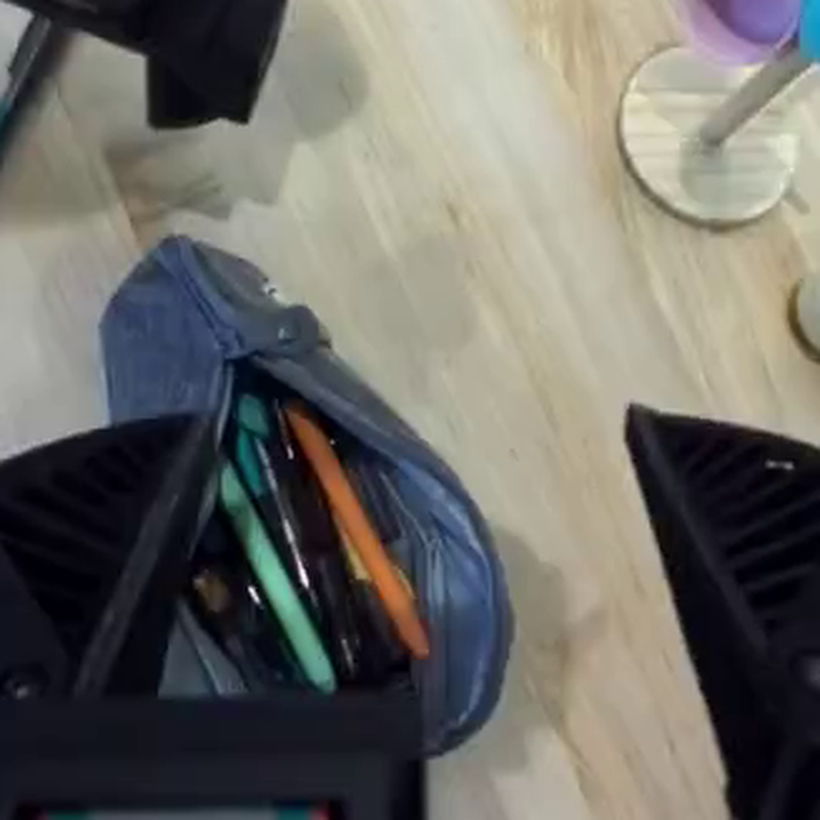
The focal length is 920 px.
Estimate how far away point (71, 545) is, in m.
0.137
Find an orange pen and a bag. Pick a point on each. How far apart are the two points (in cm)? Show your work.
Orange pen: pixel (352, 517), depth: about 36.4 cm
Bag: pixel (201, 322), depth: about 33.7 cm
Difference across the image: about 9.4 cm
Depth difference = 36.4 - 33.7 = 2.7 cm
Total distance = sqrt(difference across the image^2 + depth difference^2) = sqrt(9.4^2 + 2.7^2) = 9.8 cm
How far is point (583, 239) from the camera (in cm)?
46.2
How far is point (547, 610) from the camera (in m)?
0.415
